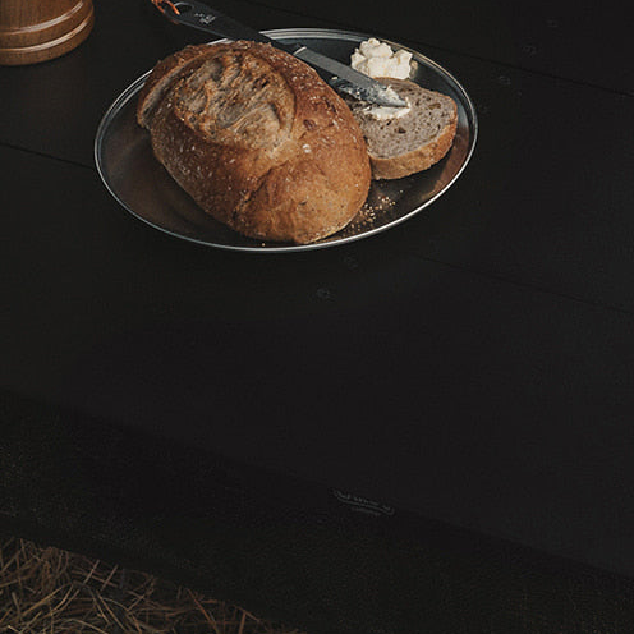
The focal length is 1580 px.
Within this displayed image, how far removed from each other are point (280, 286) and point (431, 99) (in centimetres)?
23

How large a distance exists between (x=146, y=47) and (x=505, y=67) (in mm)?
360

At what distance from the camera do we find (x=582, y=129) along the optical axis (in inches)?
58.6

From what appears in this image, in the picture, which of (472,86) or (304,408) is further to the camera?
(472,86)

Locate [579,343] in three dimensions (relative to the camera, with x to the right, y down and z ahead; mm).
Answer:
(219, 22, 1315)

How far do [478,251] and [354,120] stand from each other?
16 cm

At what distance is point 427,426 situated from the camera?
1274 mm

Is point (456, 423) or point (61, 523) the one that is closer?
point (456, 423)

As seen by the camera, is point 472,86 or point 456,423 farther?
point 472,86

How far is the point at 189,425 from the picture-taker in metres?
1.29

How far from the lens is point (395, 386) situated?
1301mm

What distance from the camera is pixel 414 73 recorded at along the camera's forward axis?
1509mm

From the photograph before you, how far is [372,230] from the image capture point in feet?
4.49

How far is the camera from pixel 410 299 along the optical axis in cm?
136

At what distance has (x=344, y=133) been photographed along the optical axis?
4.47 feet

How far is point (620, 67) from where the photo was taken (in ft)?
5.09

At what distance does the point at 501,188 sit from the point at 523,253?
0.08m

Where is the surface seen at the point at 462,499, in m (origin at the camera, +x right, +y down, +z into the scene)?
(0.11, 0.14, 1.23)

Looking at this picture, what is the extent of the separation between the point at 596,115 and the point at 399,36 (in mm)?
228

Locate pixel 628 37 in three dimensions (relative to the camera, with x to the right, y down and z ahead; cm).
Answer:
(32, -29, 158)

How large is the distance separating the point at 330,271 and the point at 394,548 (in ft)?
1.52
